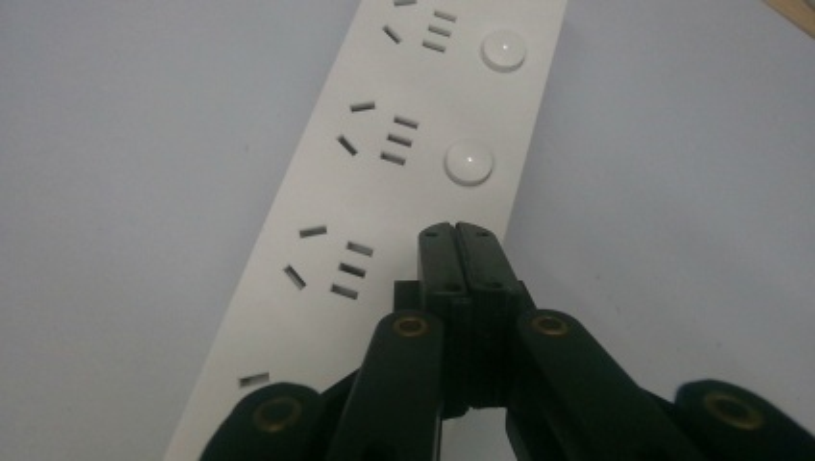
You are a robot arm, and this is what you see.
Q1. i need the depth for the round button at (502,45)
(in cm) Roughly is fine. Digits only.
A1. 14

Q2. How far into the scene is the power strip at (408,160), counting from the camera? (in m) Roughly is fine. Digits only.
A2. 0.13

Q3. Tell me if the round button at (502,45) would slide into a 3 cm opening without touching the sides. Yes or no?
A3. Yes.

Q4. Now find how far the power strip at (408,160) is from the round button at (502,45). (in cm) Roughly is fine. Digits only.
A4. 5

